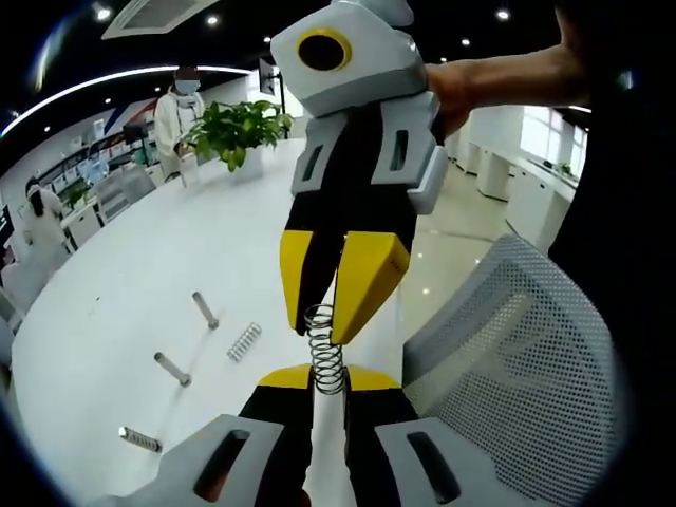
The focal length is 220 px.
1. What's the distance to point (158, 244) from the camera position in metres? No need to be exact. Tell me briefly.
Somewhere near 0.43 metres.
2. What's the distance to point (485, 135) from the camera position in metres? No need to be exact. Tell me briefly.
Somewhere near 3.26 metres.
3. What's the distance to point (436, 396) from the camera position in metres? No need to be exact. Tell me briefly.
Somewhere near 0.21 metres.
